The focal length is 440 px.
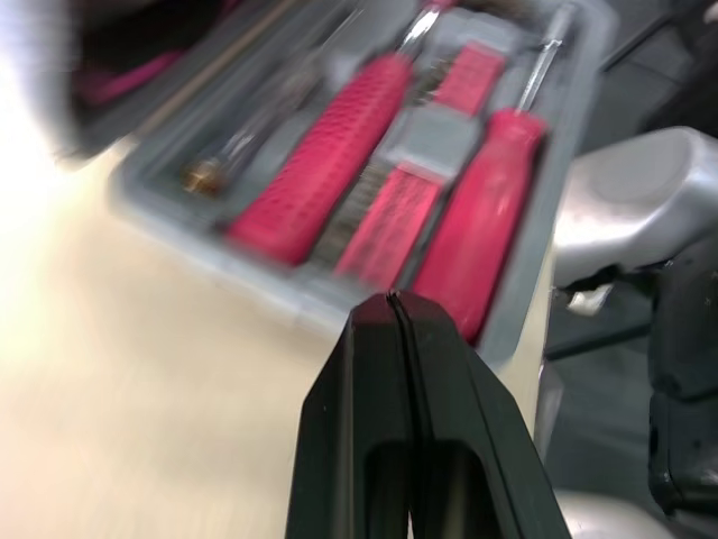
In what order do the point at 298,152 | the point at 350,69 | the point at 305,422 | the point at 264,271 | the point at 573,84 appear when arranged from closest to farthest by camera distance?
the point at 305,422 → the point at 264,271 → the point at 298,152 → the point at 350,69 → the point at 573,84

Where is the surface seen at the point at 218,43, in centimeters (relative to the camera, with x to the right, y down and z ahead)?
(-5.0, -8.1, 15.5)

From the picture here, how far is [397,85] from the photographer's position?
156 millimetres

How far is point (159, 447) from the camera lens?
103mm

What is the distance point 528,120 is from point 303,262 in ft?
0.359

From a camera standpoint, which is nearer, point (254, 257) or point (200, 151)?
point (254, 257)

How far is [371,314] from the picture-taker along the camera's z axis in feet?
0.251

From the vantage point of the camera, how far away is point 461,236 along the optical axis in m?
0.135

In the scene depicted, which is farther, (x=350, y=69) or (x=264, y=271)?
(x=350, y=69)

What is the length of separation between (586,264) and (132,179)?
0.275 metres

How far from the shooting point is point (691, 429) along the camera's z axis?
177 mm

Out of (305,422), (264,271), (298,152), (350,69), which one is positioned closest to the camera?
(305,422)

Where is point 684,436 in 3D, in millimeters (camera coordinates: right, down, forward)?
(133, 68, 178)

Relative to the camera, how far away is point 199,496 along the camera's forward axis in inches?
3.88

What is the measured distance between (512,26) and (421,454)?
7.87 inches

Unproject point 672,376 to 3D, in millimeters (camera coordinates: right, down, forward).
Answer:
(139, 47, 193)

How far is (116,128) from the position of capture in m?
0.126

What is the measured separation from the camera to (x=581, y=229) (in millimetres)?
283

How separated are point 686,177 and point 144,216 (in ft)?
0.903

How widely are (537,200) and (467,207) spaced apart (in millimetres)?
28

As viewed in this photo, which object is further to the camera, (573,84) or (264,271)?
(573,84)

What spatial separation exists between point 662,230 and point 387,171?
0.669 ft

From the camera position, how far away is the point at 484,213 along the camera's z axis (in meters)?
0.141
